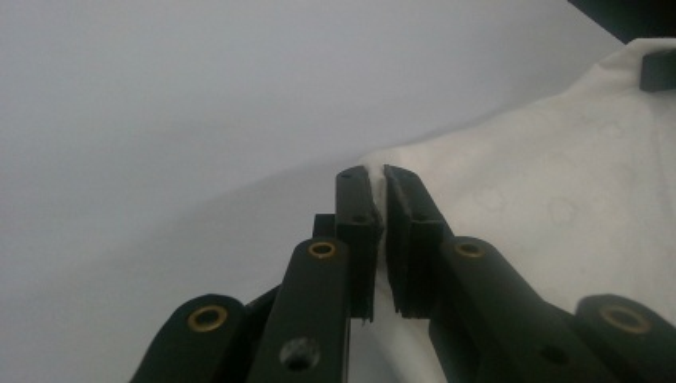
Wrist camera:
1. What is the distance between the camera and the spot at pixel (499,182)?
184 millimetres
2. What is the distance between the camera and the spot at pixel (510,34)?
301 millimetres
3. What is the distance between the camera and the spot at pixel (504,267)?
69 millimetres
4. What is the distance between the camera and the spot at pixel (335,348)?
51 millimetres
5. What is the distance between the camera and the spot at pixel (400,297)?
86 millimetres
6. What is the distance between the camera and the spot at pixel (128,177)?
137 millimetres
